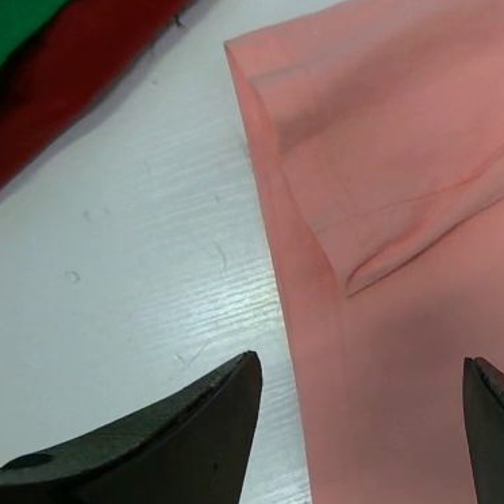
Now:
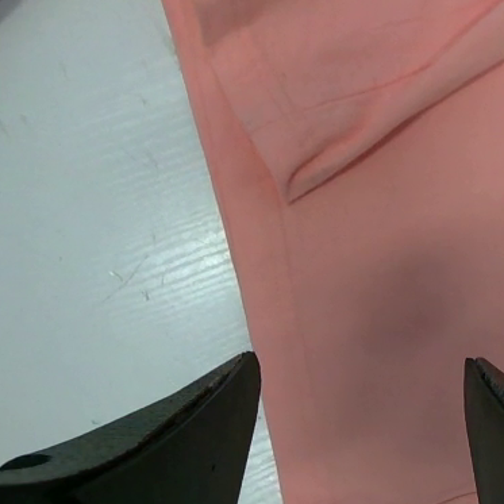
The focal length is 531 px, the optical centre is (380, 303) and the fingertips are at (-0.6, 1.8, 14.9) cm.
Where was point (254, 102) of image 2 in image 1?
[320, 203]
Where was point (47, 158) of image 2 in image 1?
[126, 248]
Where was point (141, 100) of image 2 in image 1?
[214, 197]
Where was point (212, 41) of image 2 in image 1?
[285, 149]
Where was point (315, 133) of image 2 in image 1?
[376, 234]
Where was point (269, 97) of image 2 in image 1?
[334, 200]
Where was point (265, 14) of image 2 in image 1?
[335, 124]
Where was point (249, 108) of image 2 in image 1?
[315, 209]
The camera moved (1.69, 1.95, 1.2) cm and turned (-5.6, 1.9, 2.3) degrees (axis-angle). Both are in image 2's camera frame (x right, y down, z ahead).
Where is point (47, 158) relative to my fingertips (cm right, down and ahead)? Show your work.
Match in image 1: (126, 248)
Lens distortion: small
With the camera's turn undone = (126, 248) rotated by (5.6, -1.9, -2.3) degrees = (97, 204)
Parallax in x = 97 - 47 = 50 px
Pixels from centre = 97 - 380 = -283 px
Depth = (focal length · move right - pixels from centre · move ahead) / parallax = (531 · 1.69 - (-283) · 1.2) / 50 = (897.39 - (-339.6)) / 50 = 1236.99 / 50 = 24.7 cm
Right of the camera ≈ -15.7 cm
Down from the camera ≈ -6.9 cm
From the fingertips = (right, down, depth) - fingertips = (-15.7, -6.9, 24.7) - (-0.6, 1.8, 14.9) = (-15.1, -8.7, 9.8) cm
Is that point where the fingertips would close? no
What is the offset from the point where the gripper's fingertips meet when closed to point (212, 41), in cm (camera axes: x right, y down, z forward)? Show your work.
Match in image 1: (285, 149)
Lens distortion: small
With the camera's turn undone = (285, 149) rotated by (5.6, -1.9, -2.3) degrees = (256, 94)
Parallax in y = 94 - 41 = 53 px
Pixels from centre = 94 - 303 = -209 px
Depth = (focal length · move down - pixels from centre · move ahead) / parallax = (531 · 1.95 - (-209) · 1.2) / 53 = (1035.45 - (-250.8)) / 53 = 1286.25 / 53 = 24.3 cm
Right of the camera ≈ -7.8 cm
Down from the camera ≈ -12.1 cm
From the fingertips = (right, down, depth) - fingertips = (-7.8, -12.1, 24.3) - (-0.6, 1.8, 14.9) = (-7.2, -13.9, 9.4) cm
Is that point where the fingertips would close? no
